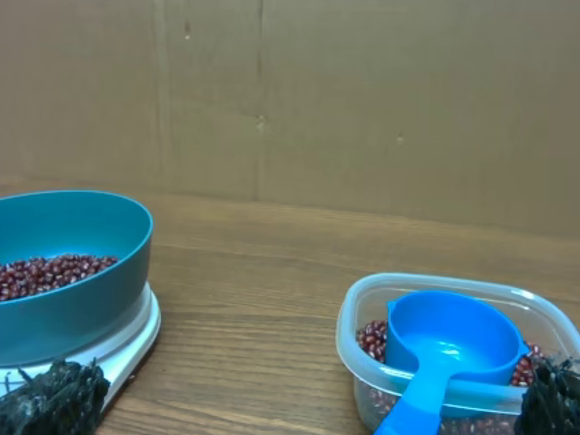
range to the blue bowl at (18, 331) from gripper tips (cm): 23.6
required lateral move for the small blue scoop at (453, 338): right
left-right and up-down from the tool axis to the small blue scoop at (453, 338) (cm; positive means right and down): 10.0, 14.0
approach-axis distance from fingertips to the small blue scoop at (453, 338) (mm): 191
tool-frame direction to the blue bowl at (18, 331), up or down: down
